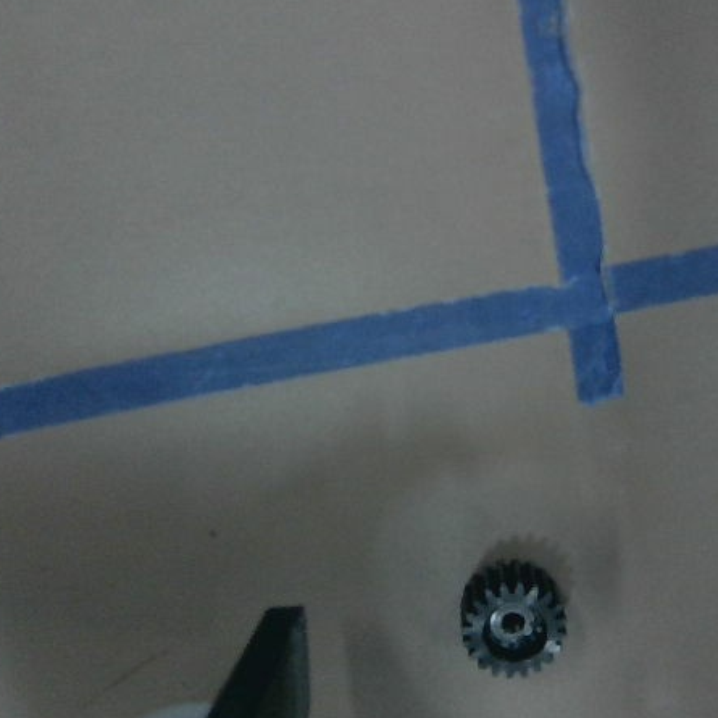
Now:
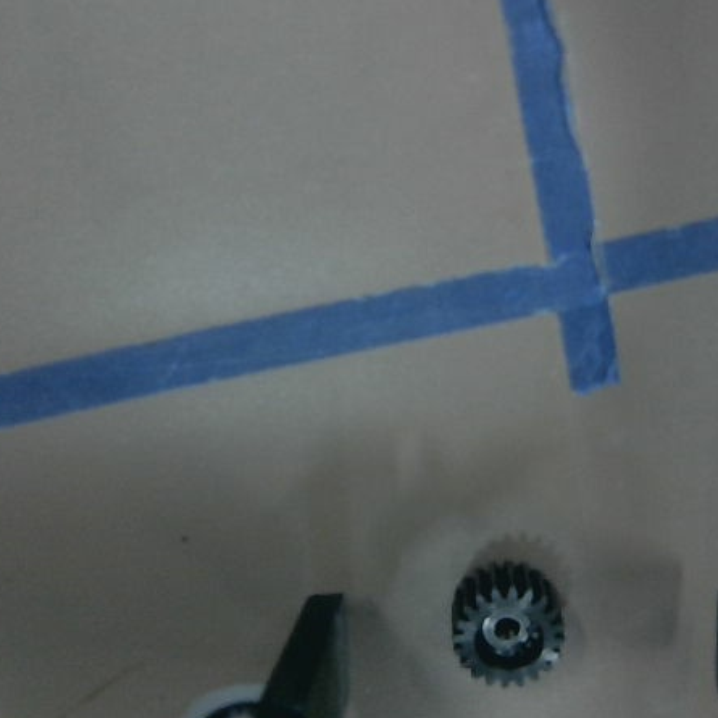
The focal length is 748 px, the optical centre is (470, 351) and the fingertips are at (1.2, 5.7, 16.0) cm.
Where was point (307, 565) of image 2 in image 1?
[327, 560]
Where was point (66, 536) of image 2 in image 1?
[103, 529]
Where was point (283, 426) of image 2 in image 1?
[309, 430]
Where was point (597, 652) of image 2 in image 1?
[597, 646]
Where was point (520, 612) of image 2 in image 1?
[526, 607]
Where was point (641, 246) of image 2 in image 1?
[646, 270]
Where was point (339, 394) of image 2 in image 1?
[362, 401]
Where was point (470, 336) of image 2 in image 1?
[486, 349]
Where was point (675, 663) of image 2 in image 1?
[672, 660]
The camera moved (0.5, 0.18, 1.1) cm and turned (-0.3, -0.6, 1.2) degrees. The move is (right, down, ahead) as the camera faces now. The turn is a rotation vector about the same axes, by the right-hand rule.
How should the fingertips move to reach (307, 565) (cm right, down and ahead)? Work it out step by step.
Same point in image 1: (327, 560)
Lens distortion: small
Corrected for the turn = (327, 560) rotated by (0.3, 0.6, -1.2) degrees = (340, 558)
Parallax in x = 340 − 307 = 33 px
Pixels from centre = 340 − 470 = -130 px
Depth = (focal length × move right − pixels from centre × move ahead) / parallax = (748 × 0.5 − (-130) × 1.1) / 33 = (374 − (-143)) / 33 = 517 / 33 = 15.7 cm
Right of the camera = (x − centre x) × depth / focal length = (307 − 470) × 15.7 / 748 = -3.4 cm
Down from the camera = (y − centre y) × depth / focal length = (565 − 351) × 15.7 / 748 = 4.5 cm
From the fingertips = (right, down, depth) − fingertips = (-3.4, 4.5, 15.7) − (1.2, 5.7, 16.0) = (-4.6, -1.2, -0.3) cm
Between the fingers? maybe
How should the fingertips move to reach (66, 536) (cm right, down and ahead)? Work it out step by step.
Same point in image 1: (103, 529)
Lens distortion: small
Corrected for the turn = (103, 529) rotated by (0.3, 0.6, -1.2) degrees = (117, 531)
Parallax in x = 117 − 66 = 51 px
Pixels from centre = 117 − 470 = -353 px
Depth = (focal length × move right − pixels from centre × move ahead) / parallax = (748 × 0.5 − (-353) × 1.1) / 51 = (374 − (-388.3)) / 51 = 762.3 / 51 = 14.9 cm
Right of the camera = (x − centre x) × depth / focal length = (66 − 470) × 14.9 / 748 = -8.0 cm
Down from the camera = (y − centre y) × depth / focal length = (536 − 351) × 14.9 / 748 = 3.7 cm
From the fingertips = (right, down, depth) − fingertips = (-8.0, 3.7, 14.9) − (1.2, 5.7, 16.0) = (-9.2, -2.0, -1.1) cm
Between the fingers? no
